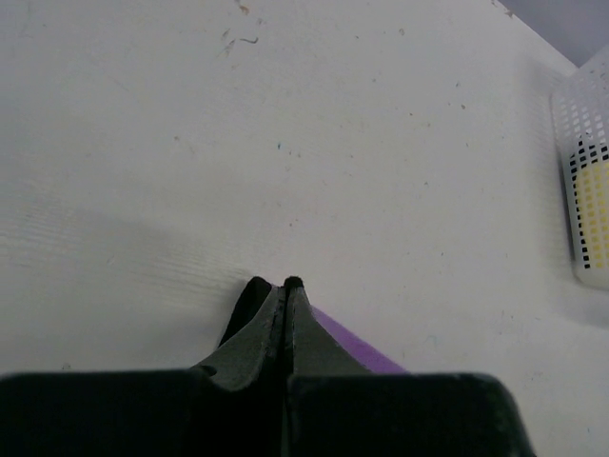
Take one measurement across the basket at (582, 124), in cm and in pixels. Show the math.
Real size ≈ 27.5 cm
Edges: (579, 69), (579, 278)
Apparent size = 278 − 69 = 209 px
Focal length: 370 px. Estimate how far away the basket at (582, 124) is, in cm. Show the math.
Depth = focal length × real size ÷ apparent size = 370 × 27.5 ÷ 209 = 48.7 cm
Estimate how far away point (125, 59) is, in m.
0.246
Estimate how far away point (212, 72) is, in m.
0.276
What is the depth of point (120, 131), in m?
0.235
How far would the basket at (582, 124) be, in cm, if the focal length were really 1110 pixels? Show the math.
Depth = focal length × real size ÷ apparent size = 1110 × 27.5 ÷ 209 = 146.1 cm
